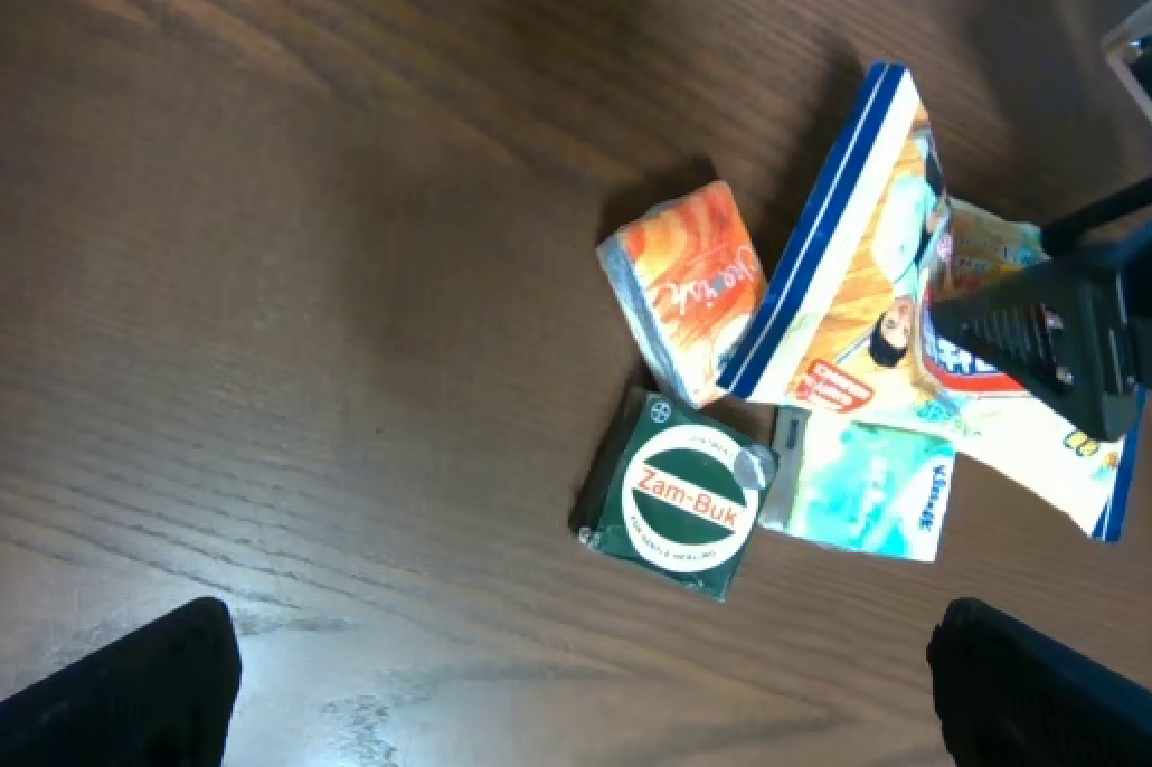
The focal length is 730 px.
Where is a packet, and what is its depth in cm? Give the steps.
Position in the image: (678, 260)
Edge pixels: (657, 209), (723, 356)
Apparent size = √((723 − 657)² + (356 − 209)²) = 161 px
Physical size ≈ 5.9 cm
Depth = focal length × physical size ÷ apparent size = 730 × 5.9 ÷ 161 = 26.8 cm
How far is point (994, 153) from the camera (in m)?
0.340
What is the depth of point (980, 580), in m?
0.341
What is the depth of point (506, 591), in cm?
28.0
